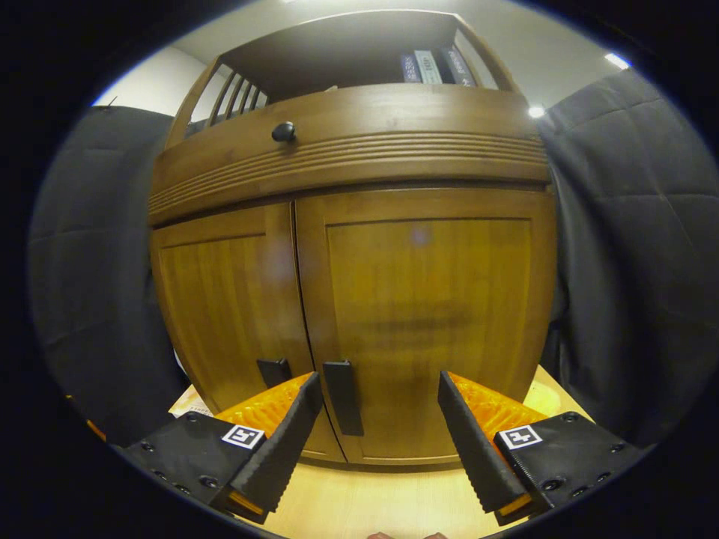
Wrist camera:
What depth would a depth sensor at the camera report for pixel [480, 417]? 3.1 in
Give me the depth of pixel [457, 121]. 7.6 in
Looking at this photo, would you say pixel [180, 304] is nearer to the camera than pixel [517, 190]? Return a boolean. false
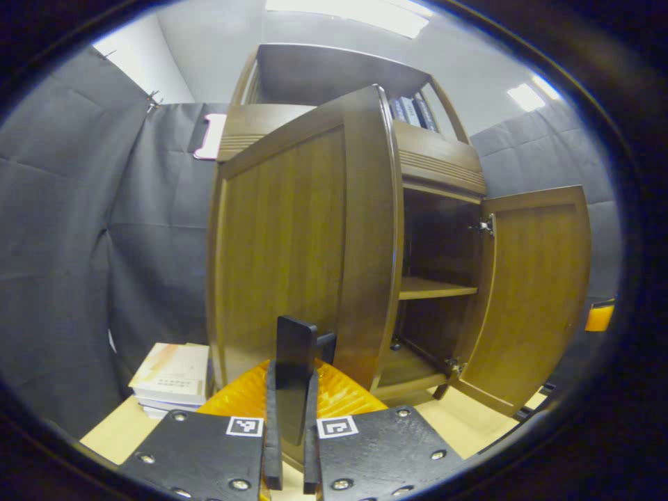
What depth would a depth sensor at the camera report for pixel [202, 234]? 30.8 in
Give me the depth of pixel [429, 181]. 15.5 in
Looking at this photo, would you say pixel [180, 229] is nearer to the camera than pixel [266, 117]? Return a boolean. false
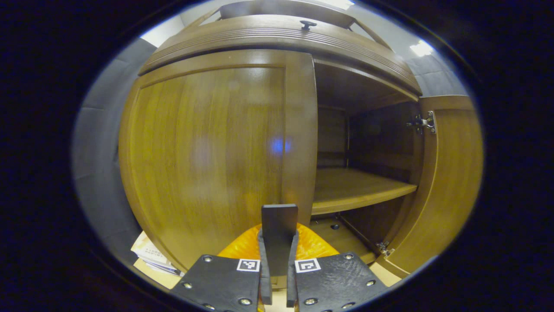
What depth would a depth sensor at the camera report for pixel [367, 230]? 13.1 in
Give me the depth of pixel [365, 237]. 12.7 in
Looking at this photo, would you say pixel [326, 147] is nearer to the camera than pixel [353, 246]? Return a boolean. false
